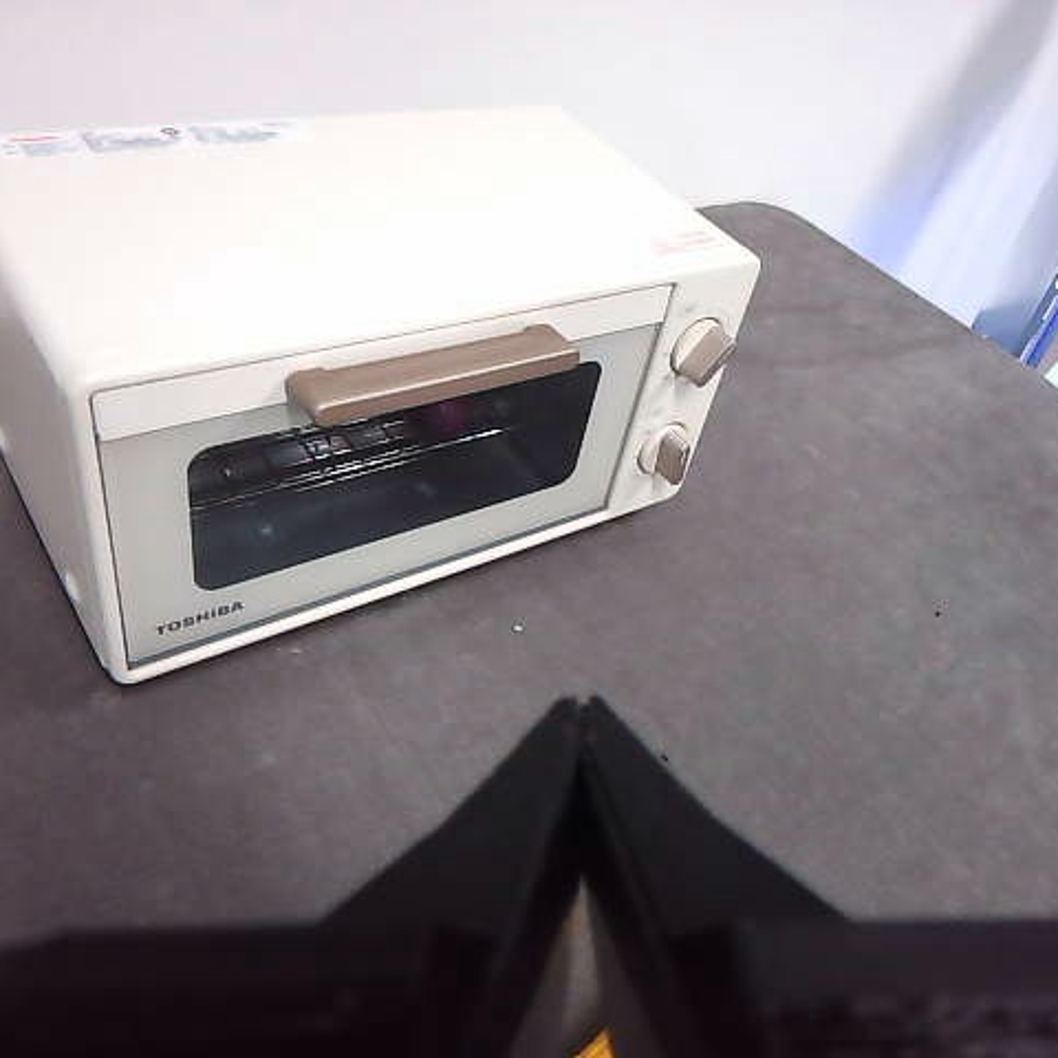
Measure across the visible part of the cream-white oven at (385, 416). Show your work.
True size ≈ 26.5 cm
Opposite edges: (333, 118), (415, 585)
Size in the image = √((415 - 333)² + (585 - 118)²) = 474 px
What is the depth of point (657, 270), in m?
0.51
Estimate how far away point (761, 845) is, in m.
0.51
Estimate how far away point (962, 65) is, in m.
1.23
